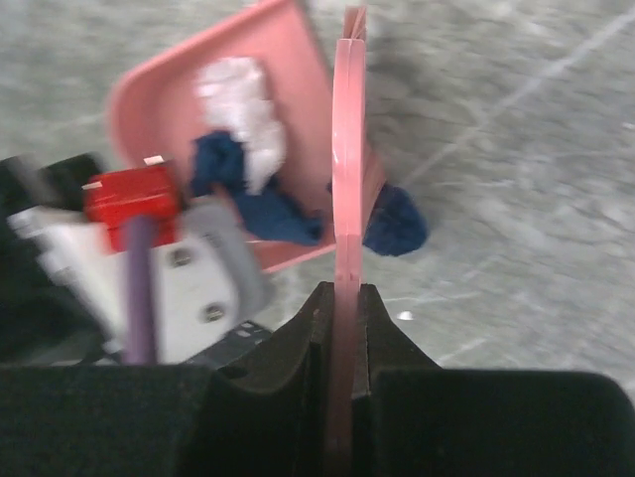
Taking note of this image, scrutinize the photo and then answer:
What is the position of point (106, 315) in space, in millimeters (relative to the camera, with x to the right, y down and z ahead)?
(-65, 24, 141)

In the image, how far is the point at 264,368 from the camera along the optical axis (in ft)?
0.248

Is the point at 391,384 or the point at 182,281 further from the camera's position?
the point at 182,281

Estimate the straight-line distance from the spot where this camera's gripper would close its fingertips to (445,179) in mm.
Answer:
134

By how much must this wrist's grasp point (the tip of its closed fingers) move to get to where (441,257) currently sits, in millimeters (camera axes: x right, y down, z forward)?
(71, -5, 129)

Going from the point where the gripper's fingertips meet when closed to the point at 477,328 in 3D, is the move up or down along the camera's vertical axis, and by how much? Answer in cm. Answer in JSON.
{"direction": "down", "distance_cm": 4.6}

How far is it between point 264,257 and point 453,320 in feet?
0.459

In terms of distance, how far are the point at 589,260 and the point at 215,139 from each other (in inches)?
9.54

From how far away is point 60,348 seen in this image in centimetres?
17.9

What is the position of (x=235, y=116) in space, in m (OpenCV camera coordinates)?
(-0.048, -0.072, 0.262)

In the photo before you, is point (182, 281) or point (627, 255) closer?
point (182, 281)

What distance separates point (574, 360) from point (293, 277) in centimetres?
21.0

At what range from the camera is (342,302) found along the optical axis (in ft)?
0.391

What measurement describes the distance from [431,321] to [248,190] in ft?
0.511

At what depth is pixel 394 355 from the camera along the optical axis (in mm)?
83

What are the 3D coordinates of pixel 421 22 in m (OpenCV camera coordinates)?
(0.054, -0.112, 0.218)

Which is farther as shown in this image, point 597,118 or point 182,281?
point 597,118

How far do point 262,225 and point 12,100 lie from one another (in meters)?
0.194

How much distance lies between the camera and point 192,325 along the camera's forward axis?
0.451 ft

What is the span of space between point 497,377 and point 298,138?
0.247 m

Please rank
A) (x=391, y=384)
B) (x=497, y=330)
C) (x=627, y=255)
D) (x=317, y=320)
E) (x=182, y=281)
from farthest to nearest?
1. (x=497, y=330)
2. (x=627, y=255)
3. (x=182, y=281)
4. (x=317, y=320)
5. (x=391, y=384)

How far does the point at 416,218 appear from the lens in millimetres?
259

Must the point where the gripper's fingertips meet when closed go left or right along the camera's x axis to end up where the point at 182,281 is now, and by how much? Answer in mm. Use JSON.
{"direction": "left", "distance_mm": 51}

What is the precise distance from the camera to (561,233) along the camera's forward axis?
0.811ft

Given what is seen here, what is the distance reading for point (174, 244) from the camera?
0.132 metres

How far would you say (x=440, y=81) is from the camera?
0.750 ft

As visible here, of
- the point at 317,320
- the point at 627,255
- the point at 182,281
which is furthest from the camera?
the point at 627,255
